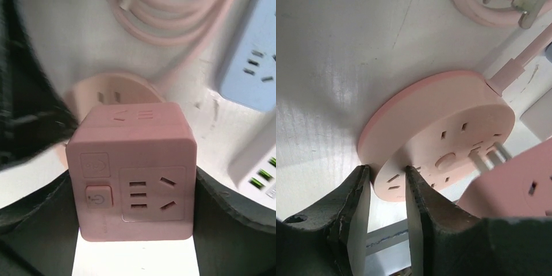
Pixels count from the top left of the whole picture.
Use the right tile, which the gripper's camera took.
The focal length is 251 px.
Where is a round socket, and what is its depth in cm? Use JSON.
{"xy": [431, 115], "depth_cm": 12.3}
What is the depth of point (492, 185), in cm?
12.1
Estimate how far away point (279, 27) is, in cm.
8.5
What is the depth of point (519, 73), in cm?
14.0
